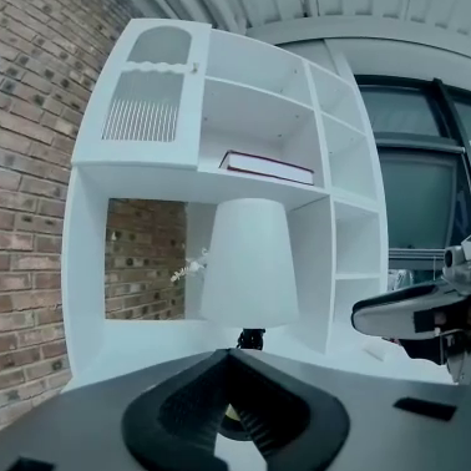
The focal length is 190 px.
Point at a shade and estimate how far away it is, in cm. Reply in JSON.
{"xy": [248, 262], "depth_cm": 23.4}
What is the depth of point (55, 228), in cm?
47.9
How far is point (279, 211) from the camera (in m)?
0.258
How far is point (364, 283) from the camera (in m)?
0.634
